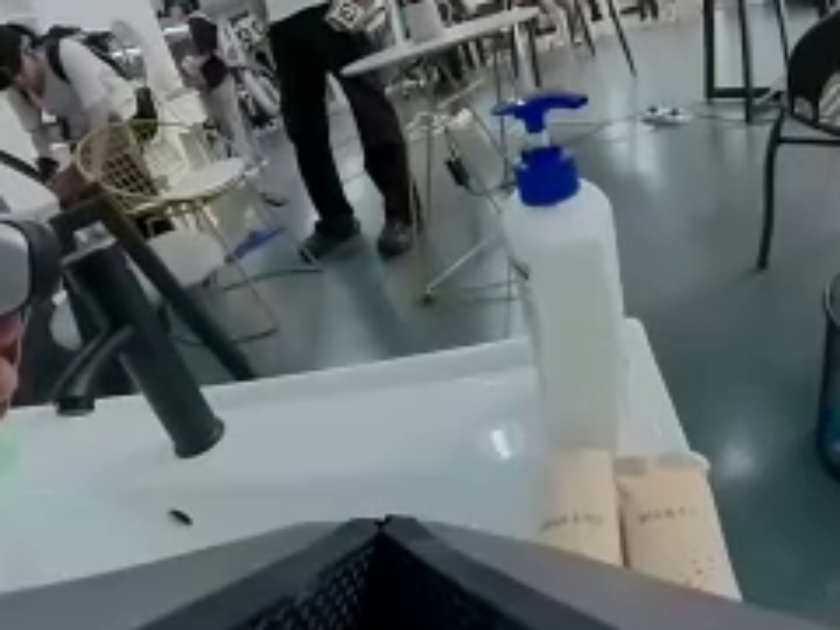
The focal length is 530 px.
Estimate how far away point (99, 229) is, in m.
0.816
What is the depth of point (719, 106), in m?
2.023
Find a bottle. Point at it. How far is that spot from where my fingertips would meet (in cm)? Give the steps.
Where the fingertips would meet: at (356, 514), depth ≈ 10.7 cm
Bottle: at (554, 218), depth ≈ 23.9 cm
Ahead = object depth - fingertip depth = 23.9 - 10.7 = 13.2 cm
Right of the fingertips ≈ 8.4 cm
Down from the fingertips ≈ -7.5 cm
Straight-line distance = √(ahead² + right² + down²) = √(13.2² + 8.4² + (-7.5)²) = 17.4 cm
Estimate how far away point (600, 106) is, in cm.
249.2
